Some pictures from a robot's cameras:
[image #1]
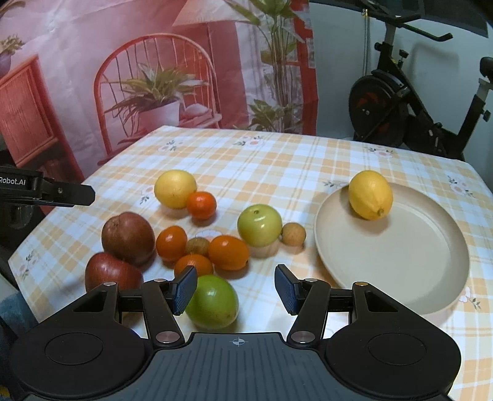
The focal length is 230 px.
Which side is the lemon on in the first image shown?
right
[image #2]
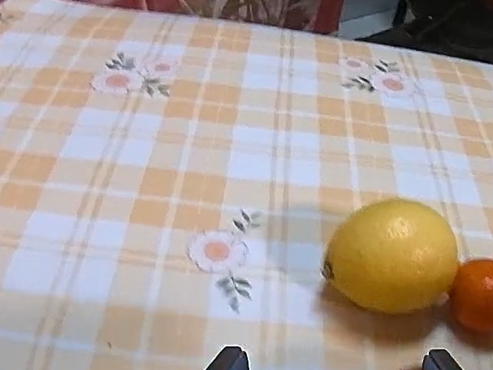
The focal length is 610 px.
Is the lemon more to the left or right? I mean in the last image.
right
